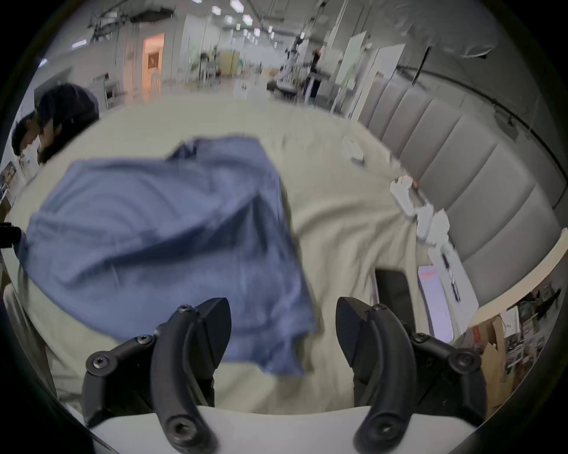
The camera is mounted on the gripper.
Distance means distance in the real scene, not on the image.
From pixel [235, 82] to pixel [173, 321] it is 231.2 inches.
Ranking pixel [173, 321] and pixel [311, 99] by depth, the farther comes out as pixel [311, 99].
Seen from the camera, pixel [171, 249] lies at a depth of 6.8 inches.
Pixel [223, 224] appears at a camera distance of 7.8 inches.
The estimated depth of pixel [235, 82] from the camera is 144.8 inches.
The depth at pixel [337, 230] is 10.1 inches.
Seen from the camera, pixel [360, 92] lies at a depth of 89.8 inches.
